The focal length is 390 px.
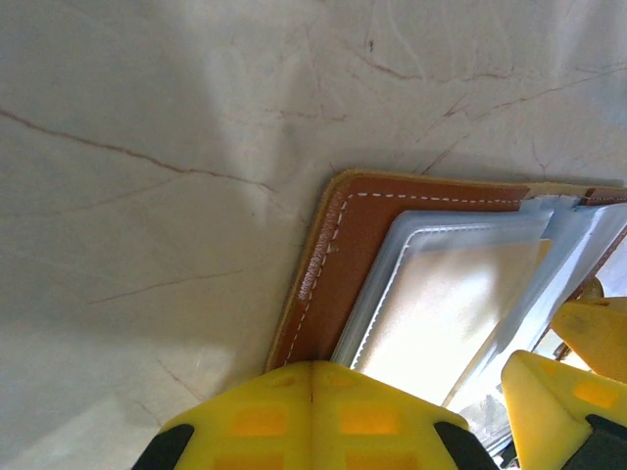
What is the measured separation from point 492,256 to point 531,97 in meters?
0.038

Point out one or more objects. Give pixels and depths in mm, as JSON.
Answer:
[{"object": "open brown leather card holder", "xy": [333, 265], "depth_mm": 73}]

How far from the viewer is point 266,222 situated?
65 mm

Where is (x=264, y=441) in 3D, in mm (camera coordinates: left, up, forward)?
(7, -31, 58)

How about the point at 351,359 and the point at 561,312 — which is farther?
the point at 561,312

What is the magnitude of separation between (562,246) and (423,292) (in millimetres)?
68

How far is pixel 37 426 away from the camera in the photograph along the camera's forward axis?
64mm

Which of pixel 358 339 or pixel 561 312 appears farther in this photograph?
pixel 561 312

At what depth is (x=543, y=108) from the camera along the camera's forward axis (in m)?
0.089

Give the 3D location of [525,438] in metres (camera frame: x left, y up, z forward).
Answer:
(-0.070, -0.065, 0.122)

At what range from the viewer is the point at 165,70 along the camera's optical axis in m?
0.045

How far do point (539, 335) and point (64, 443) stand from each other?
185 millimetres

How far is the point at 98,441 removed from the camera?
7.3 centimetres

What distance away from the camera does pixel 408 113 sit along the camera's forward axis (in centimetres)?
6.8

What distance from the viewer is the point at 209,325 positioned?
72mm

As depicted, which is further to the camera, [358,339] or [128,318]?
[358,339]

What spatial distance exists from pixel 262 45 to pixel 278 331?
0.055 meters

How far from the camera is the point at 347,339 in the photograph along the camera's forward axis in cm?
8.7
